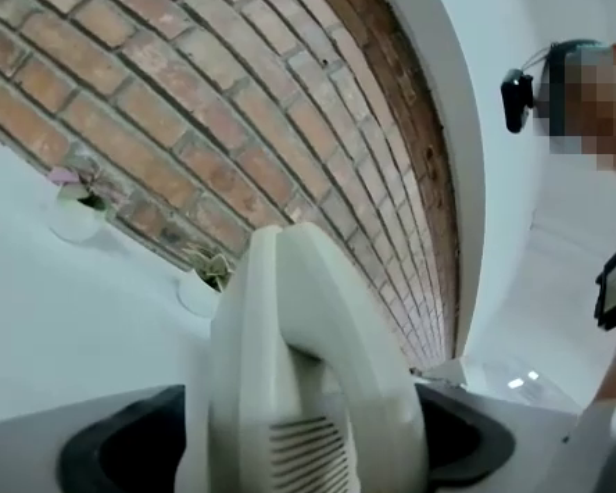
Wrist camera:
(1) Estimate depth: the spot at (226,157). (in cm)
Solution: The depth is 30.1 centimetres.
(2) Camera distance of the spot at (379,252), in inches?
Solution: The camera is 22.1 inches from the spot at (379,252).
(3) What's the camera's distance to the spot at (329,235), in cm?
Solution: It's about 44.9 centimetres away.
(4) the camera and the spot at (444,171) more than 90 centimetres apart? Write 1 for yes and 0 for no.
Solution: 0
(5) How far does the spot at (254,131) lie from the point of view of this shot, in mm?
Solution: I'd estimate 310 millimetres.
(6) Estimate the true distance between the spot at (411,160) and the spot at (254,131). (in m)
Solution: Just about 0.408 metres.
